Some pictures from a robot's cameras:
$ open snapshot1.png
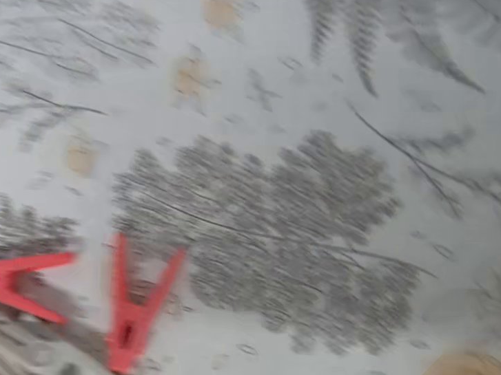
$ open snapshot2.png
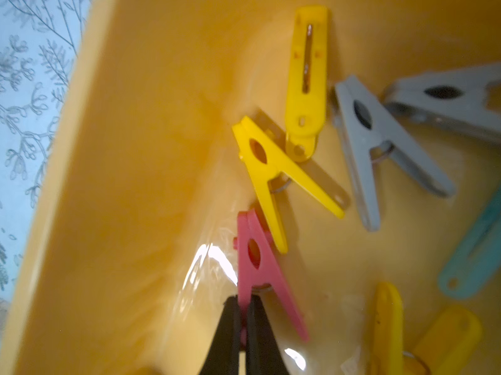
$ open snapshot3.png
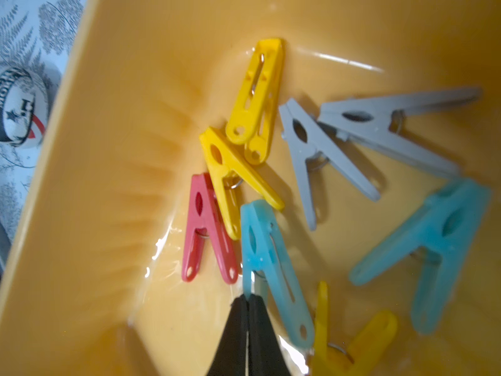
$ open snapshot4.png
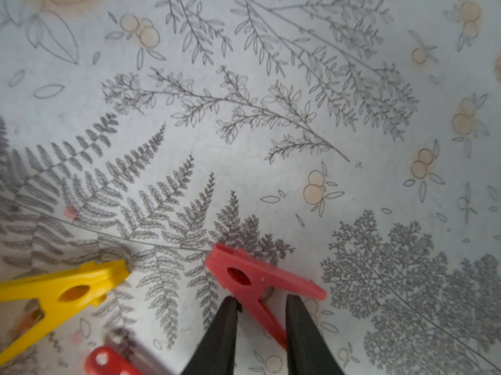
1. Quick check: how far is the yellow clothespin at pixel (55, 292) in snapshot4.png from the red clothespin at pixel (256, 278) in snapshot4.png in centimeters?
8cm
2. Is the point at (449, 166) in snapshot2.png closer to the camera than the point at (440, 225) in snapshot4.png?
Yep
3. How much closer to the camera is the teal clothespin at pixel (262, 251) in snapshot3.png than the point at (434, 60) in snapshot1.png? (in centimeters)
16cm
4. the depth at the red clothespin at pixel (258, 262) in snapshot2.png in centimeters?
9cm
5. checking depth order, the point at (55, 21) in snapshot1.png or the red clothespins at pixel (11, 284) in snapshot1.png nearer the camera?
The red clothespins at pixel (11, 284) in snapshot1.png
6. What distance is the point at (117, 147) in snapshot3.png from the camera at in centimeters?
10cm
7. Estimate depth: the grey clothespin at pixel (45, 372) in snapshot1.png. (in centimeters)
18cm
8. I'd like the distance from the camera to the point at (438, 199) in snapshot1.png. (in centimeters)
24cm
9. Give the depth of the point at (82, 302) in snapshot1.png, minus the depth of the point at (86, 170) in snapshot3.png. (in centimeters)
11cm
